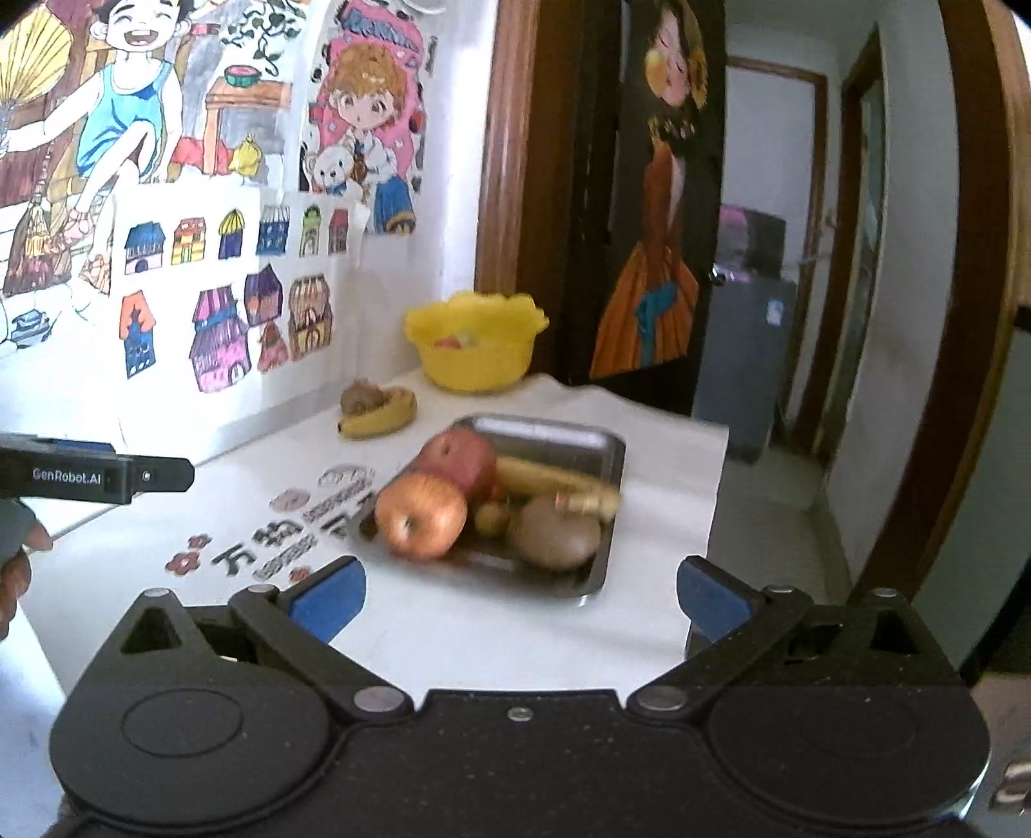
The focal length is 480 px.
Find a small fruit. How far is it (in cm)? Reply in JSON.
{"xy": [420, 513], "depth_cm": 32.7}
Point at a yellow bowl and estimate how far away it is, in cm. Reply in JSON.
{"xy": [502, 324], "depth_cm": 77.5}
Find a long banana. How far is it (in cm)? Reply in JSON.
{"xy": [395, 414], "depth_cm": 56.1}
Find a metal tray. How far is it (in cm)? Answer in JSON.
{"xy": [596, 452], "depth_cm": 55.2}
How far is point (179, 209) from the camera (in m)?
0.334
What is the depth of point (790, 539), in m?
1.555
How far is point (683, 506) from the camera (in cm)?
45.5
